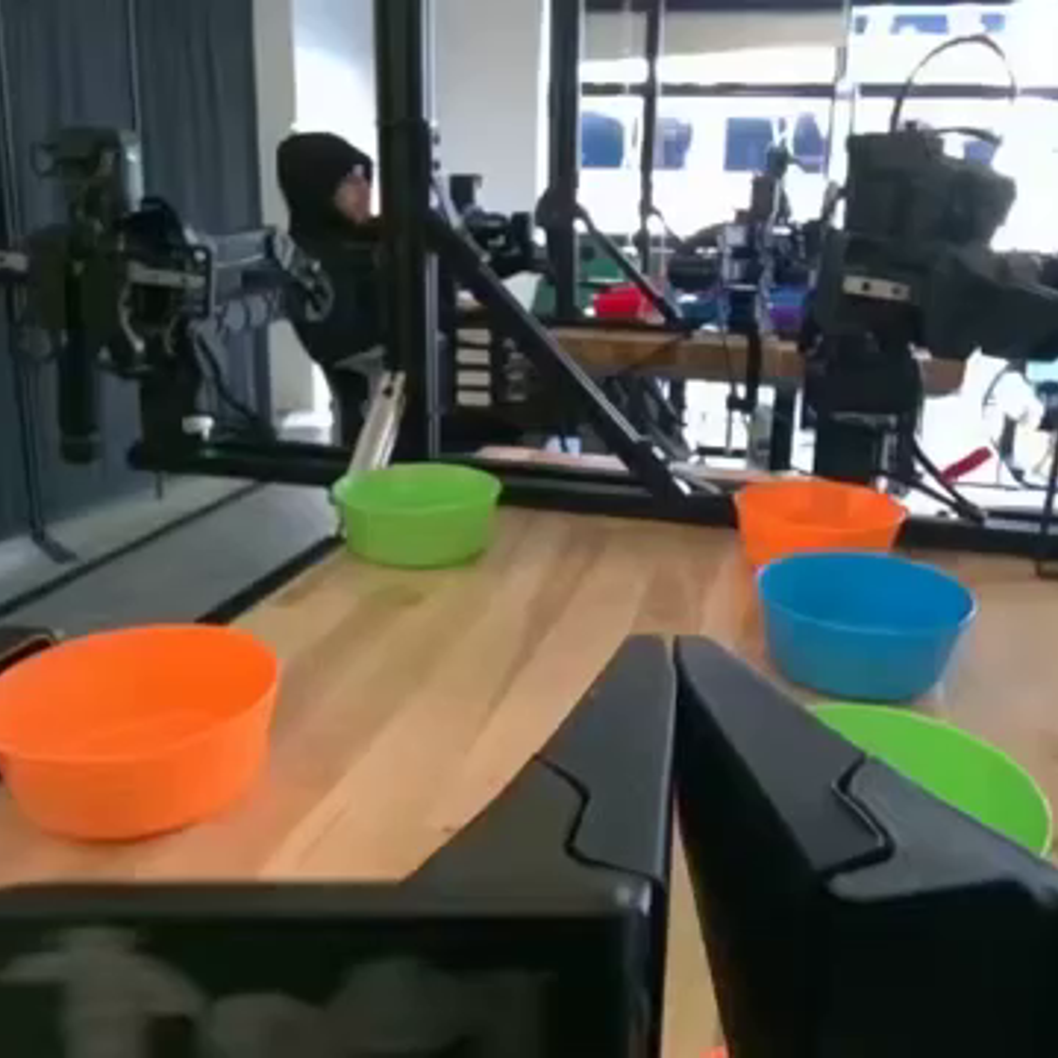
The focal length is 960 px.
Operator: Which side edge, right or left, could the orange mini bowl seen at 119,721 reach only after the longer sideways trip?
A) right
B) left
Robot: A) right
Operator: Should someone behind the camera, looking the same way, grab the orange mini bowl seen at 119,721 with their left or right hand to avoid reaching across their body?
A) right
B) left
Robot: B) left
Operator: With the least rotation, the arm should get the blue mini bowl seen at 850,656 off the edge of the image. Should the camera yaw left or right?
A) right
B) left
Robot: B) left
